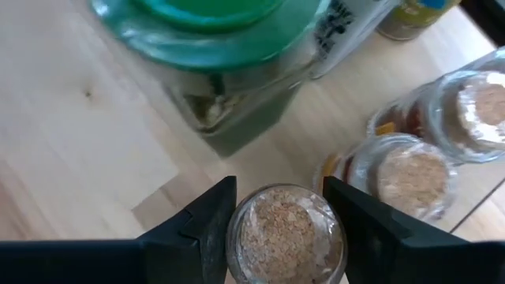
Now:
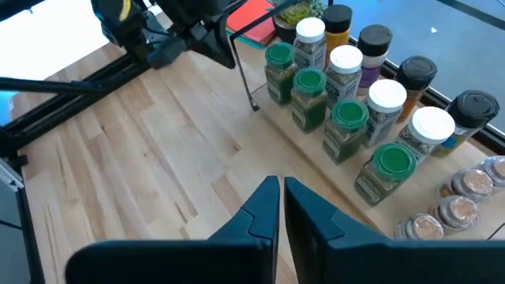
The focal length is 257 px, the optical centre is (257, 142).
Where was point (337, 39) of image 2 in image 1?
out of view
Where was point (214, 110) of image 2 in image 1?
out of view
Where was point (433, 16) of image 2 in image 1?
out of view
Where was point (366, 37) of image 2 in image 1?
out of view
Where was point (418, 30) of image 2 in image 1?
out of view
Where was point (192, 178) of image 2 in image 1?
out of view
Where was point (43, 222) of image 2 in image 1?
out of view
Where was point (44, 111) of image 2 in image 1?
out of view
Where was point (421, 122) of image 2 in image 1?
out of view
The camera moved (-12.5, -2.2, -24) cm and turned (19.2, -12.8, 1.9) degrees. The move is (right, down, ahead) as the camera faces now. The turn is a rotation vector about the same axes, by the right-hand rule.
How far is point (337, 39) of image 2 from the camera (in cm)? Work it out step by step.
Same point in image 1: out of view, so can't triangulate
Depth ≈ 39.2 cm
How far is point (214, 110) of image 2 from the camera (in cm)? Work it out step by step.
Same point in image 1: out of view, so can't triangulate
Depth ≈ 54.6 cm
